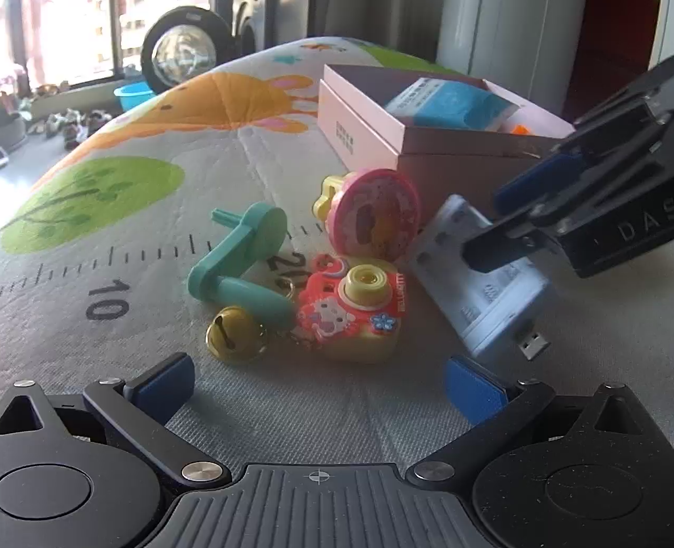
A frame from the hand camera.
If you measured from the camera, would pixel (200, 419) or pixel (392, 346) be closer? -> Pixel (200, 419).
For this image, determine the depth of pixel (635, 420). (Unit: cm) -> 6.8 cm.
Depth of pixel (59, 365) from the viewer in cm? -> 14.3 cm.
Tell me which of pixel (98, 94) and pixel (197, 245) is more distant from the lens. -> Pixel (98, 94).
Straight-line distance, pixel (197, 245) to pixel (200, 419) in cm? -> 11.6 cm.
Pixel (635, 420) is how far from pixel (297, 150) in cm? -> 33.1 cm.
